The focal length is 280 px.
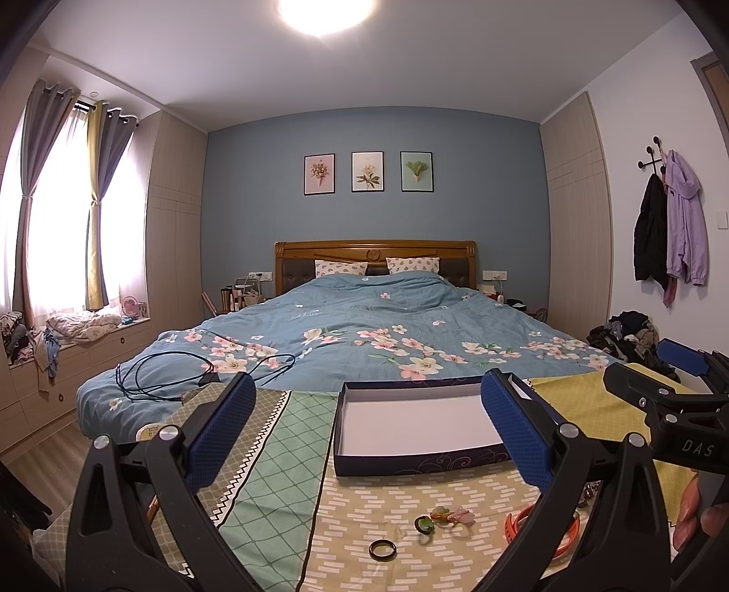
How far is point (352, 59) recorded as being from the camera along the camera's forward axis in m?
1.542

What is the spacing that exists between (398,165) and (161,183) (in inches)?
86.88

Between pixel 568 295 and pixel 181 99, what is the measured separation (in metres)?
3.888

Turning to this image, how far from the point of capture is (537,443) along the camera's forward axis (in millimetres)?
62

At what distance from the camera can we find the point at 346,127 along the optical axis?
2.357 meters

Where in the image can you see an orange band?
[517,524]

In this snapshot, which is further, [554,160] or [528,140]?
[528,140]

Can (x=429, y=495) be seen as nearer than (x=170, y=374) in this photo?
Yes

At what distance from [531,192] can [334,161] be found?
1953 millimetres

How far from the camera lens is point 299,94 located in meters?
2.004

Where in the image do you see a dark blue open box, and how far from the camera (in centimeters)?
(410, 460), 25.4 centimeters

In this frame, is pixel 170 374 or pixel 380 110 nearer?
pixel 170 374

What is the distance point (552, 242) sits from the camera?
2315 mm

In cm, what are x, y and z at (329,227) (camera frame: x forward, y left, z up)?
(248.6, 35.0, 60.3)

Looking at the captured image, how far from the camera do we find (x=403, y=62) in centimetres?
156.5

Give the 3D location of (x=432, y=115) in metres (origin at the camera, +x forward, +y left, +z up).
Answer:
(2.288, -0.630, 1.730)

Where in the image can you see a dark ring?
(383, 549)

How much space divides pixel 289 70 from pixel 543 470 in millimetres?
2442

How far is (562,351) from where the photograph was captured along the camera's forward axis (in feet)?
2.647

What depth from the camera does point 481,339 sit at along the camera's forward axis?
1.037 m
